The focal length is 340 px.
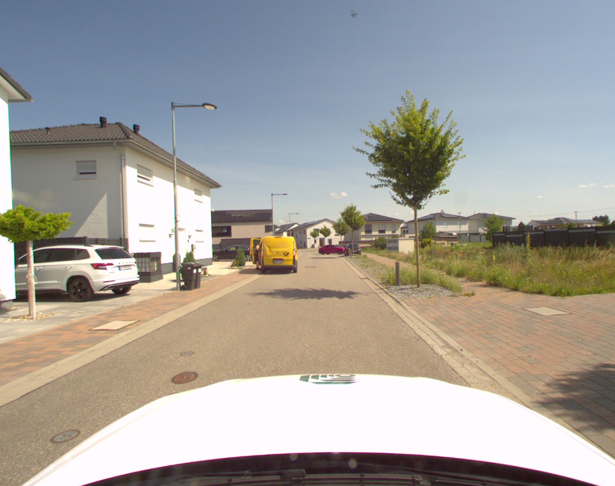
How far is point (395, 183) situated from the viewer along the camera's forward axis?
10.4 meters

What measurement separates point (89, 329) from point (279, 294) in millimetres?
5311

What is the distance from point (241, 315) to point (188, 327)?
4.03 ft

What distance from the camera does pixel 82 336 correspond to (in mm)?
6100

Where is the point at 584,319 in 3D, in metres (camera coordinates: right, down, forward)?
(4.90, 1.34, 5.82)

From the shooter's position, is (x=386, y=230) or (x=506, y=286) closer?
(x=506, y=286)

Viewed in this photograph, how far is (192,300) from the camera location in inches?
384

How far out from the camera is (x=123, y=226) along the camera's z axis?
14.8m

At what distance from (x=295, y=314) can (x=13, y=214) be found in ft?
20.5

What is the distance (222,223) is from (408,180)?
6471cm

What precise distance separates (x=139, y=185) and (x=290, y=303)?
421 inches

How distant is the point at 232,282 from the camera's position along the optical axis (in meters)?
14.3

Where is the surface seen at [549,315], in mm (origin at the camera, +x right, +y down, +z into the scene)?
(4535, 1350, 6212)

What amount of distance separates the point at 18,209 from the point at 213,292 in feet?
17.6

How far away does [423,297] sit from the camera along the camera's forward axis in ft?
30.1

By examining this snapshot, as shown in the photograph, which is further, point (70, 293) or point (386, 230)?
point (386, 230)

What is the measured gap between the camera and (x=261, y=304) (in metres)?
8.97

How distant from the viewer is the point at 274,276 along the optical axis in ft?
55.6

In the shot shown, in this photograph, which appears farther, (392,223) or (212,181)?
(392,223)

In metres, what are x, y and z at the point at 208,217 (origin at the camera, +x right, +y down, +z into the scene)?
(-7.03, -1.80, 24.81)

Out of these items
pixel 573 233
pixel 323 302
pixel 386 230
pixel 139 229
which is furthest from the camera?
pixel 386 230

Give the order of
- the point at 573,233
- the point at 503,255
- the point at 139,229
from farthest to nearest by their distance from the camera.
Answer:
the point at 573,233 > the point at 139,229 > the point at 503,255

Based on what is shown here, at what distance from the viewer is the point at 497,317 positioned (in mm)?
6478
